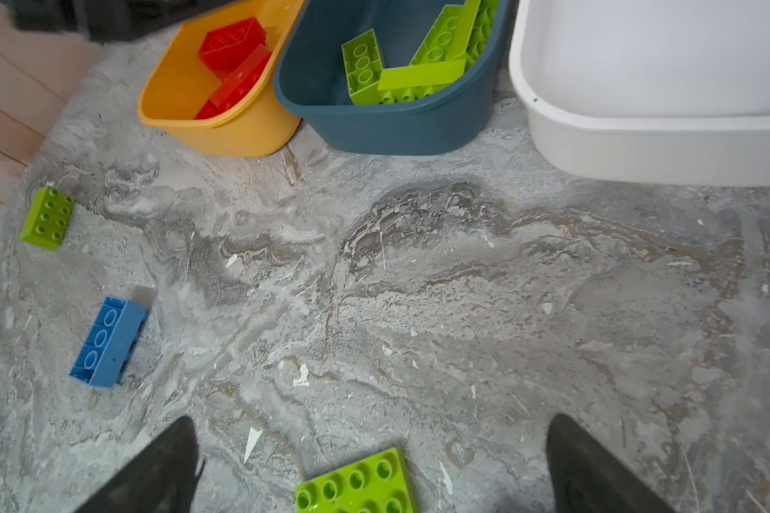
**Please tell me the depth of the blue lego at (115, 331) as seen from the camera. Answer in centimeters. Number only.**
31.0

**Would the blue lego at (115, 331) go between two walls 2.2 centimetres apart? Answer yes or no.**
No.

**Which one is farther, camera-wise: the lime green lego at (357, 503) or the white tub?**
white tub

